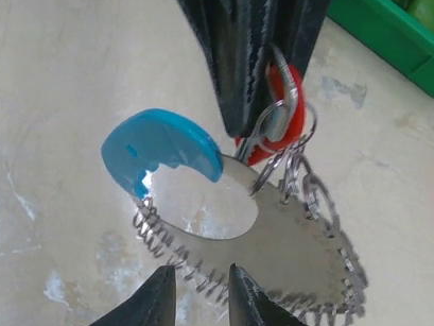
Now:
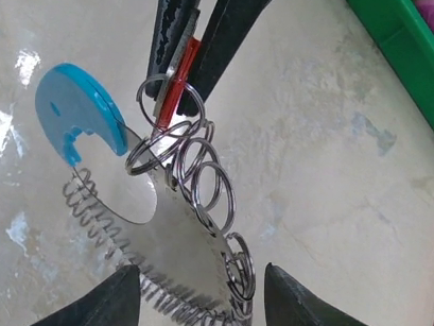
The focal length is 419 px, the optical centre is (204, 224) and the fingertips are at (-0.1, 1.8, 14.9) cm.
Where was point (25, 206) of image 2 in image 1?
[54, 264]
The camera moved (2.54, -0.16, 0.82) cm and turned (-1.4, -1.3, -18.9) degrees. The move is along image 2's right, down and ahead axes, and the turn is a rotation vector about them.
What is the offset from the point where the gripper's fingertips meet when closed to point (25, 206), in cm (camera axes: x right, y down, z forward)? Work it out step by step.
In image 1: (54, 264)
Lens distortion: small
Without the rotation = (54, 264) rotated by (1.4, 1.3, 18.9) degrees = (61, 205)
Parallax in x = 61 − 25 = 36 px
Pixels from centre = 61 − 204 = -143 px
Depth = (focal length × move right − pixels from centre × move ahead) ÷ parallax = (419 × 2.54 − (-143) × 0.82) ÷ 36 = (1064.26 − (-117.26)) ÷ 36 = 1181.52 ÷ 36 = 32.8 cm
Right of the camera = (x − centre x) × depth ÷ focal length = (25 − 204) × 32.8 ÷ 419 = -14.0 cm
Down from the camera = (y − centre y) × depth ÷ focal length = (206 − 224) × 32.8 ÷ 419 = -1.4 cm
From the fingertips = (right, down, depth) − fingertips = (-14.0, -1.4, 32.8) − (-0.1, 1.8, 14.9) = (-13.9, -3.2, 17.9) cm
Would closing now pinch that exact spot? no
